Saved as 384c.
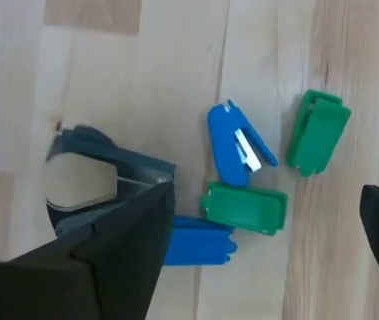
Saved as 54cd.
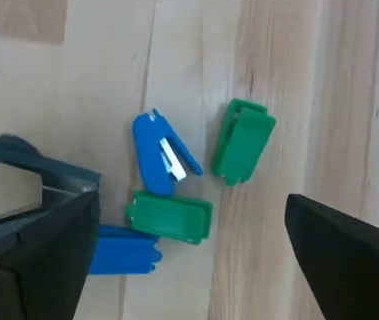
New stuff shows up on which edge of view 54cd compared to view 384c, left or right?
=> Right.
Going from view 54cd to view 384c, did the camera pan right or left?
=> Left.
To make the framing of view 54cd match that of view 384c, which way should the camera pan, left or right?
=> Left.
